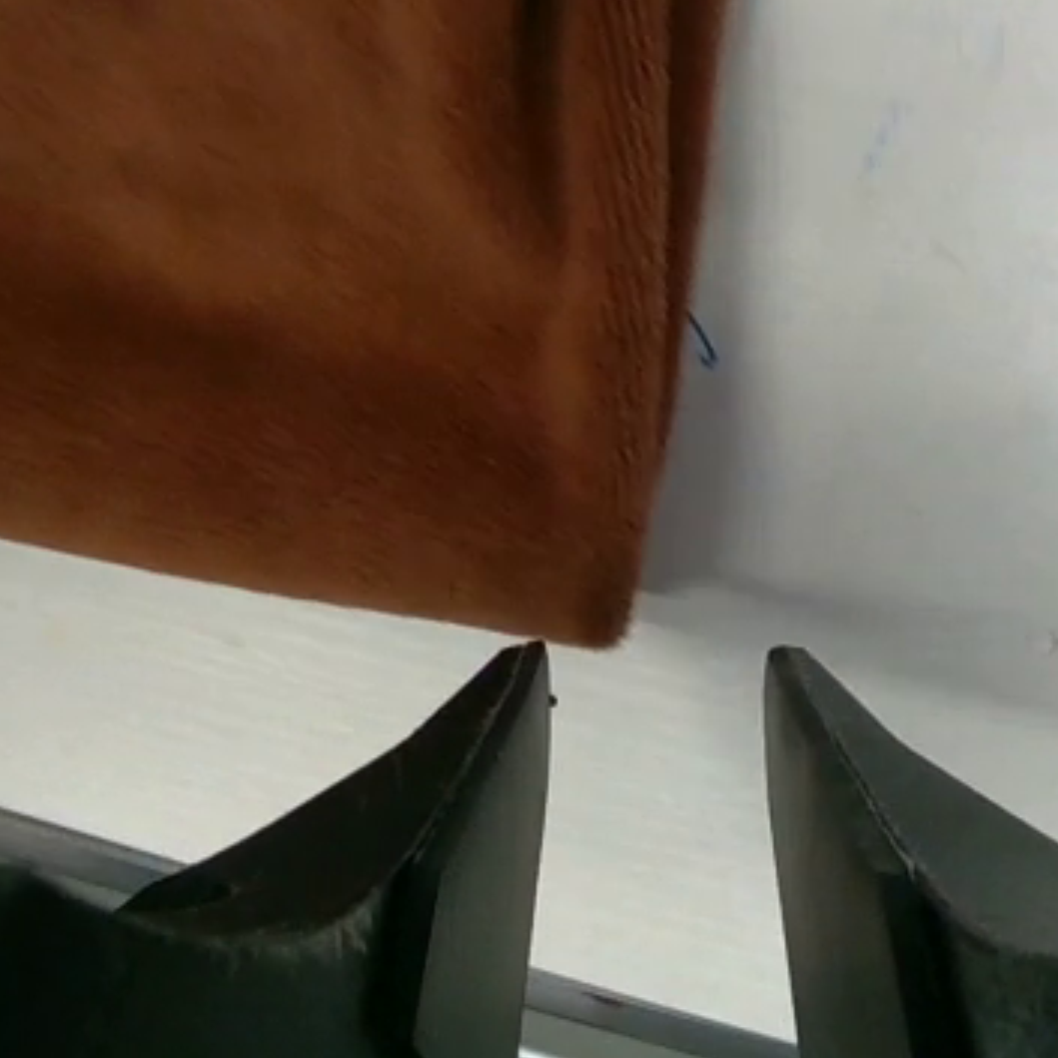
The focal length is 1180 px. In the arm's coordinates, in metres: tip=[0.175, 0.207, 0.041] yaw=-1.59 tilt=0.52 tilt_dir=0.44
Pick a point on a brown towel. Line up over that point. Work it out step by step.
Brown towel: pixel (193, 178)
Spot straight below the gripper: (702, 580)
Gap right in the image ≈ -0.063 m
Gap up in the image ≈ 0.058 m
Image right, in the arm's axes = (cos(yaw), sin(yaw)) = (cos(-1.59), sin(-1.59)) = (-0.019, -1.000)
Image up, in the arm's axes = (-sin(yaw), cos(yaw)) = (1.000, -0.019)
Move = gap right × image right + gap up × image up = -0.063 × (-0.019, -1.000) + 0.058 × (1.000, -0.019) = (0.059, 0.062) m
Goal = tip + move = (0.175, 0.207) + (0.059, 0.062) = (0.234, 0.269) m
Length of the move = √(0.059² + 0.062²) = 0.086 m
Already lined up (within 0.02 m)? 0.086 ≥ 0.02, so no
